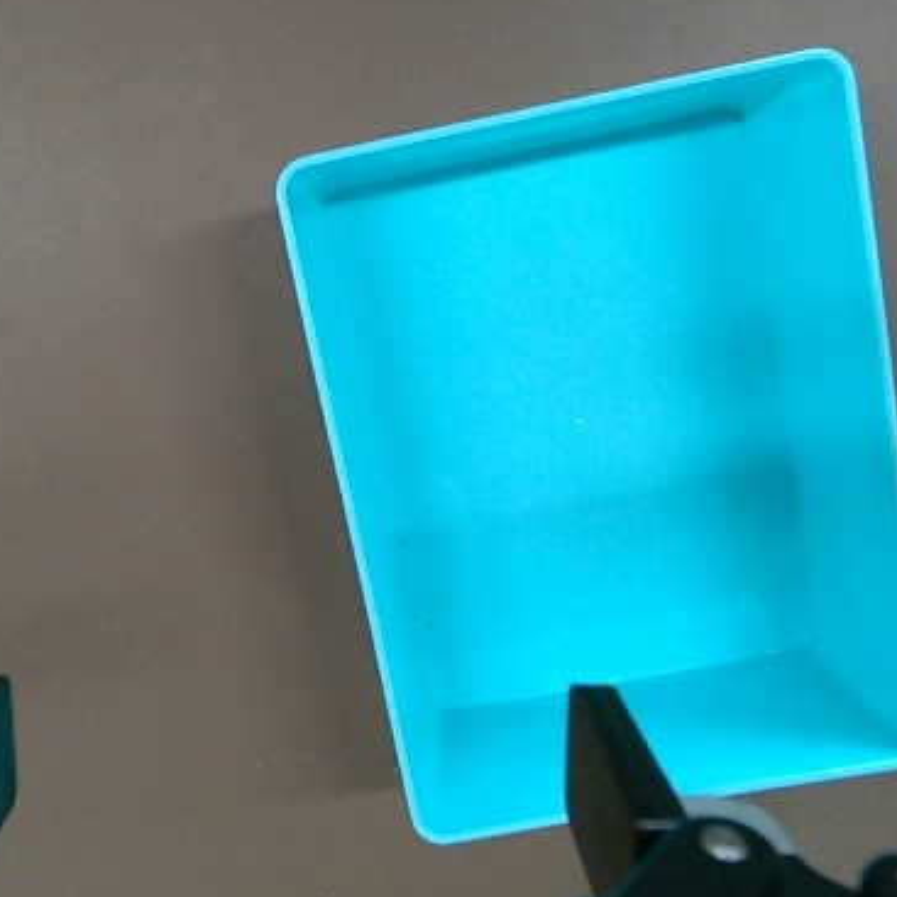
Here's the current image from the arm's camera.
In this image, the bin at column 600, row 433 sits on the gripper's right.
To be level with the bin at column 600, row 433, the gripper must still advance 34.3cm.
